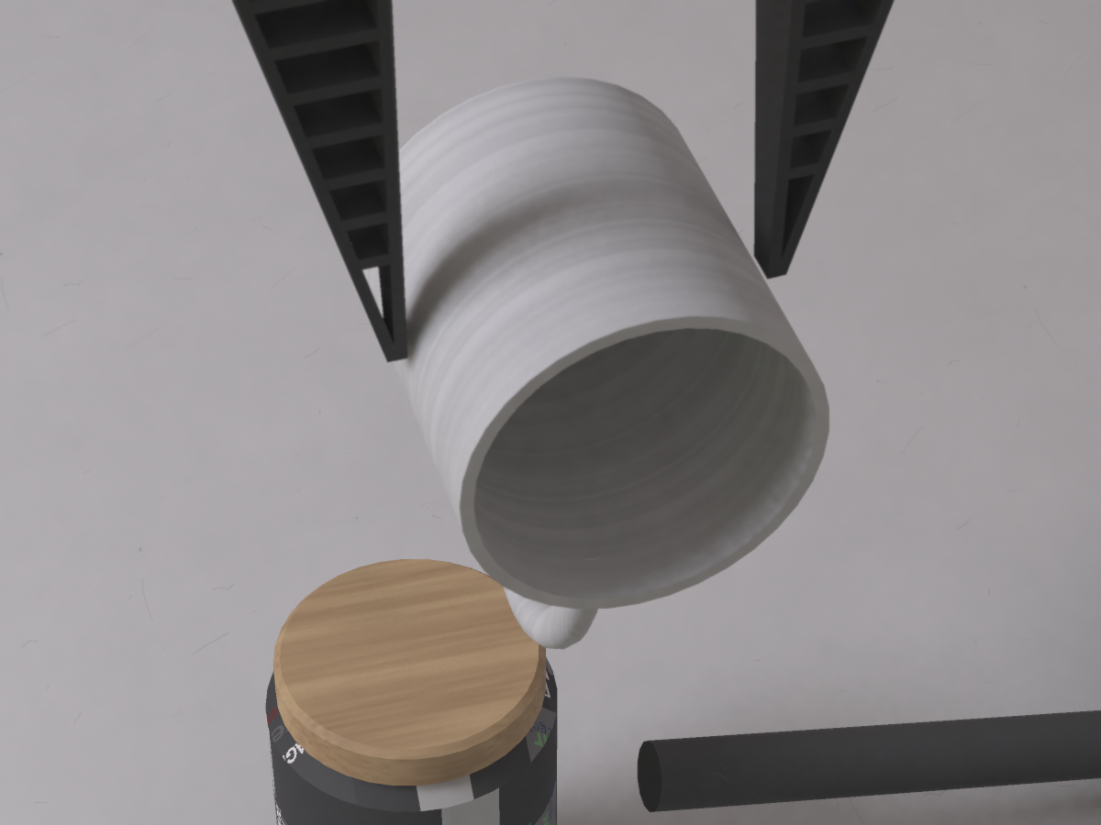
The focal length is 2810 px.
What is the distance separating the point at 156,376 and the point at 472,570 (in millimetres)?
303

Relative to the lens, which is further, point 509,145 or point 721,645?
point 721,645

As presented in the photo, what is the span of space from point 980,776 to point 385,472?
274 millimetres

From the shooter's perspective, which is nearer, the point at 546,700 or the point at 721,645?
the point at 546,700

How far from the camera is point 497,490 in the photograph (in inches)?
23.90

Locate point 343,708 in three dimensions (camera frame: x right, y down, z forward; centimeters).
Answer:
(-5.7, 8.2, 77.5)

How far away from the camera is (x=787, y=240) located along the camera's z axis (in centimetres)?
59.2

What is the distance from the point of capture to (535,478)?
2.029ft

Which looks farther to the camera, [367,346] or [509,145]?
[367,346]

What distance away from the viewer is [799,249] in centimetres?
114.1

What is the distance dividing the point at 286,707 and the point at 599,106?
24.8 cm

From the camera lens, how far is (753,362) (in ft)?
1.992

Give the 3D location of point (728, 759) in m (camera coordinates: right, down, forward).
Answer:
(0.054, 0.105, 0.848)

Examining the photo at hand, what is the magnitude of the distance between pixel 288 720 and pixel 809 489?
0.310 meters

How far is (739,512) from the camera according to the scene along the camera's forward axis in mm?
600

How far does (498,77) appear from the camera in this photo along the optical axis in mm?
1229

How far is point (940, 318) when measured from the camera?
1.109m
